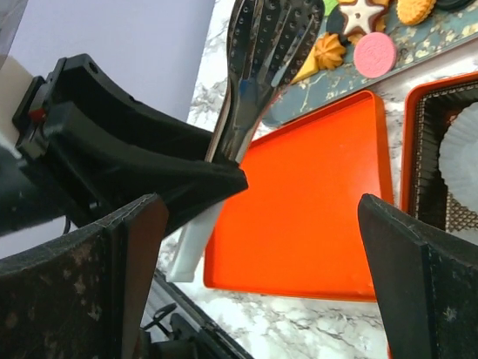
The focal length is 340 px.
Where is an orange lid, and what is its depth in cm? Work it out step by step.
Pixel: (287, 239)
Opposite edges: (292, 296), (309, 114)
Apparent size = √((309 − 292)² + (296 − 114)²) = 183 px
Physical size ≈ 21.0 cm
Depth = focal length × physical size ÷ apparent size = 340 × 21.0 ÷ 183 = 39.0 cm
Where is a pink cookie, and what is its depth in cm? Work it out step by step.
Pixel: (374, 51)
Opposite edges: (374, 32), (374, 77)
Apparent size = 77 − 32 = 45 px
Physical size ≈ 4.4 cm
Depth = focal length × physical size ÷ apparent size = 340 × 4.4 ÷ 45 = 33.2 cm
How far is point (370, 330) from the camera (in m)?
0.30
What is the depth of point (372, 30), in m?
0.34
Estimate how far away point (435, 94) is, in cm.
25.1
